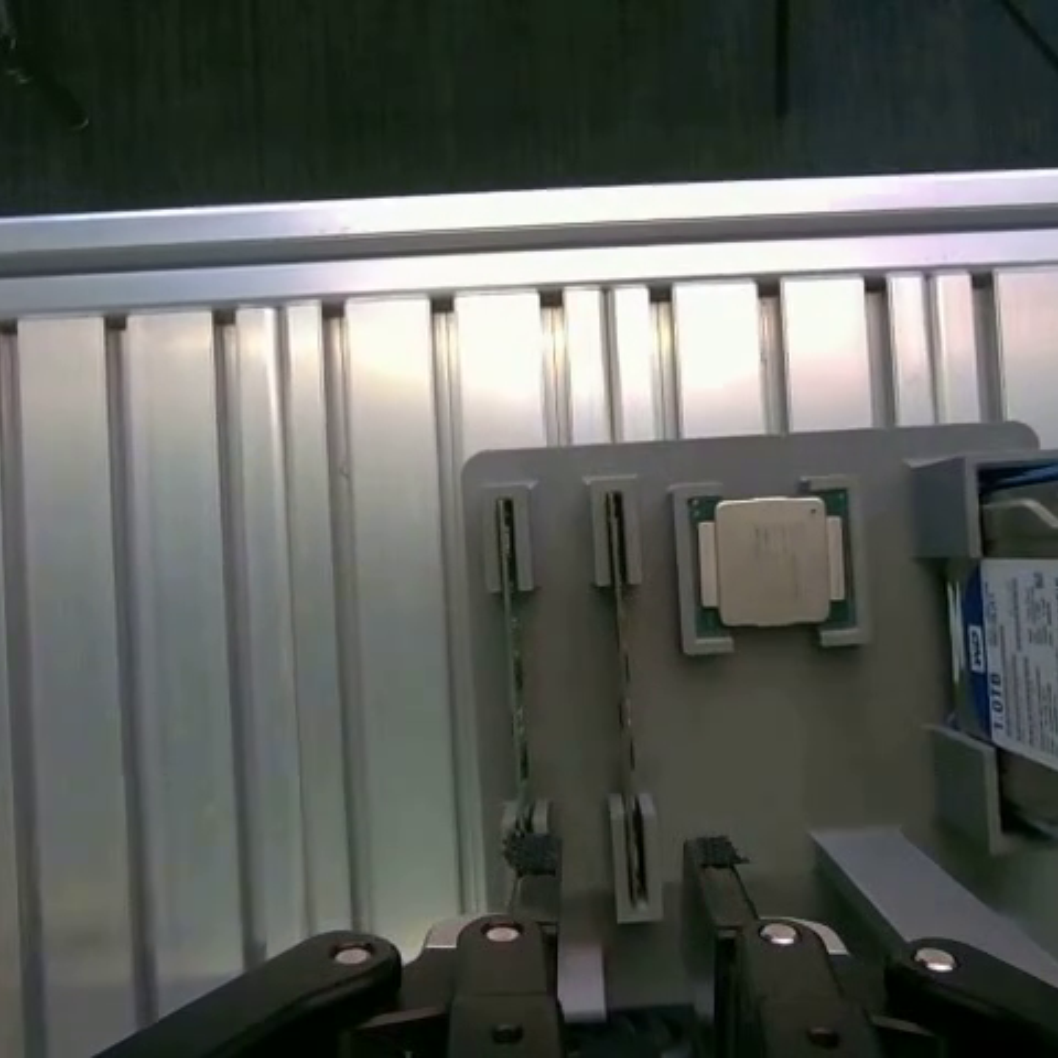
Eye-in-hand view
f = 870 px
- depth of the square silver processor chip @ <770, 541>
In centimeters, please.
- 29.5 centimeters
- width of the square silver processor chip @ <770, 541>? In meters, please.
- 0.039 meters
